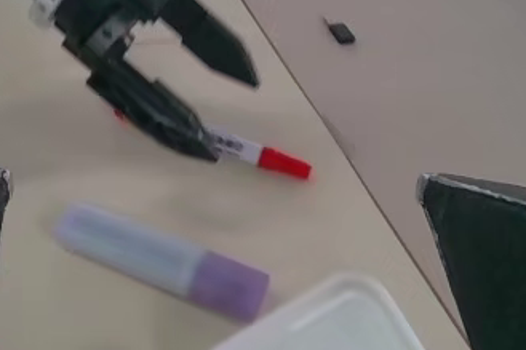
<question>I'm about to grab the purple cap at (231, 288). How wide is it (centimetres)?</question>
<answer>~2.4 cm.</answer>
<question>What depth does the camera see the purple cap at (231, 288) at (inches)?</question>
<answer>~11.7 in.</answer>
